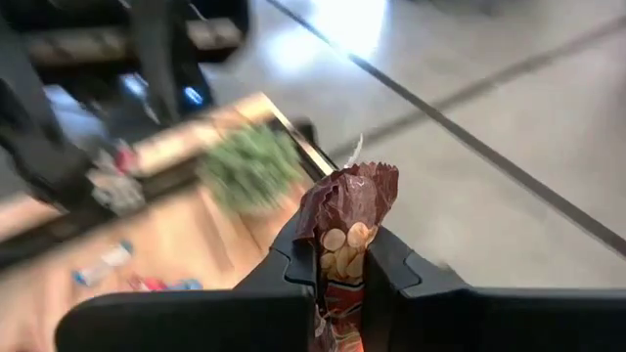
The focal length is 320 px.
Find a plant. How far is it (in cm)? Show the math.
Location: (248, 166)
Opposite edges: (214, 196), (292, 143)
Apparent span = sqrt((292 - 214)^2 + (196 - 143)^2) = 94 px
True span: about 14.1 cm
Distance = focal length * true span / apparent span = 320 * 14.1 / 94 = 48.0 cm
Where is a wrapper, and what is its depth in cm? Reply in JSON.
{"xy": [346, 203], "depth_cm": 7.5}
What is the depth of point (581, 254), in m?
1.257
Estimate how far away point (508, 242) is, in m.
1.321
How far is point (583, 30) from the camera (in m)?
2.353
